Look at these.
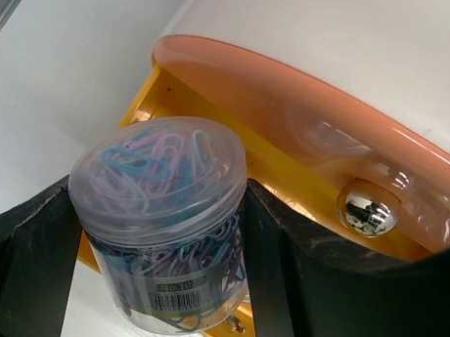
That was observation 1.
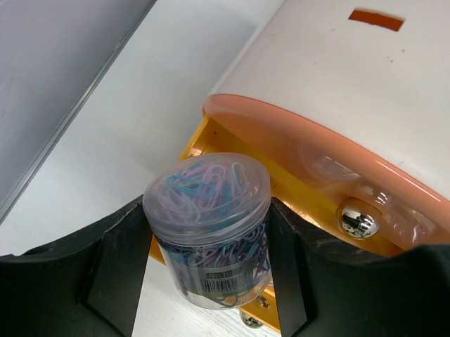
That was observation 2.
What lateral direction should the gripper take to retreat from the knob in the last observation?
left
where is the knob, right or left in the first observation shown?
right
